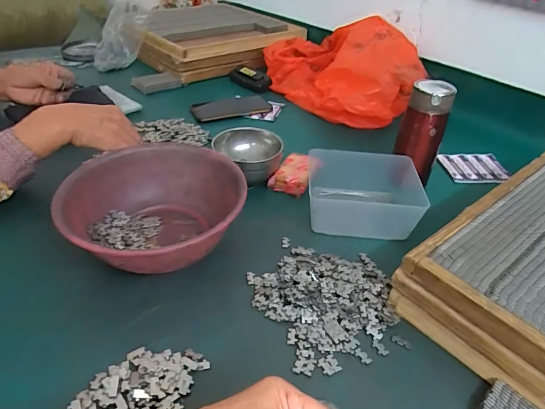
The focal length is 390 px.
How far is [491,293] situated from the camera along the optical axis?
360 millimetres

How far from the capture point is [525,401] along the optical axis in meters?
0.348

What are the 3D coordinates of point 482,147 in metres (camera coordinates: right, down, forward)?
(0.439, -0.120, 0.818)

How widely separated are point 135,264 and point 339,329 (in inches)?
8.82

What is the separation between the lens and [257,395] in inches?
10.26

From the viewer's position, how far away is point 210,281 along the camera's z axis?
45.8 cm

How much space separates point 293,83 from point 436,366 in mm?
757

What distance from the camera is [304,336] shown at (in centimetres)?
40.1

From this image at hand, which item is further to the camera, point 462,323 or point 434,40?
point 434,40

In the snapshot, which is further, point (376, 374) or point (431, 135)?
point (431, 135)

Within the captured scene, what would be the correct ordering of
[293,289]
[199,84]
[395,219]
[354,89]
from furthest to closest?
1. [199,84]
2. [354,89]
3. [395,219]
4. [293,289]

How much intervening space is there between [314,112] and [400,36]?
23.3 centimetres

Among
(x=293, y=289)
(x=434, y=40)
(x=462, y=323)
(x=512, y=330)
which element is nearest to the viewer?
(x=512, y=330)

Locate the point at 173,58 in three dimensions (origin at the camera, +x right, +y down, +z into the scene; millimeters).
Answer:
(-232, -343, 922)

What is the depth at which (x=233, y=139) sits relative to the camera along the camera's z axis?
63.7 centimetres

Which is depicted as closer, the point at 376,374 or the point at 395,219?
the point at 376,374

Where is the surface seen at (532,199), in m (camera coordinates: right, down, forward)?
(0.322, -0.006, 0.486)

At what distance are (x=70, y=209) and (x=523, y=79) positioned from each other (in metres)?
0.821

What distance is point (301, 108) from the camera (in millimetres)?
868

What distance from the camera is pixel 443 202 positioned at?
0.609 metres

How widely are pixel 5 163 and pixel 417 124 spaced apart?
0.566 m

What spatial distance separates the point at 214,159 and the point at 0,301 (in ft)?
0.968

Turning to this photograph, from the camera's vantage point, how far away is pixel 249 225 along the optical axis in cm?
53.6
